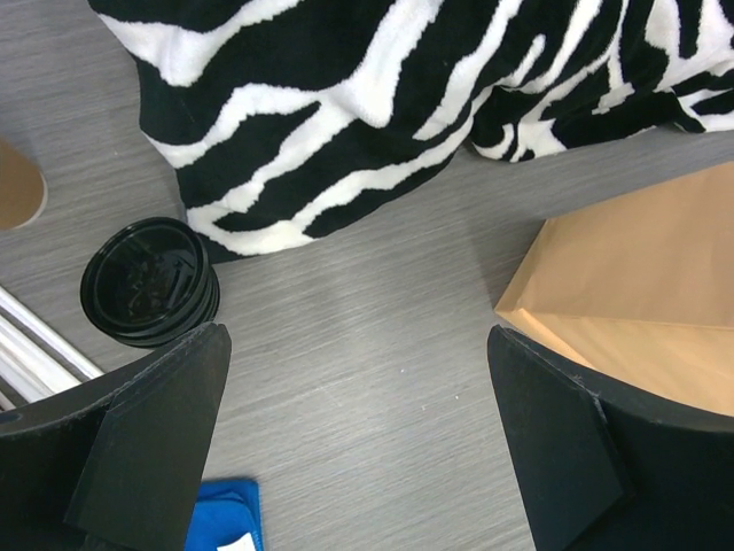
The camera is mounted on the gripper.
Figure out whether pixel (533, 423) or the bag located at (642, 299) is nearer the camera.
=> pixel (533, 423)
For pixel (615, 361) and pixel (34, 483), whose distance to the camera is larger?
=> pixel (615, 361)
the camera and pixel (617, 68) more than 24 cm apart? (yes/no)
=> yes
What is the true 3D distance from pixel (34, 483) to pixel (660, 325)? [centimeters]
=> 27.7
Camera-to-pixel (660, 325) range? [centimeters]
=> 24.5
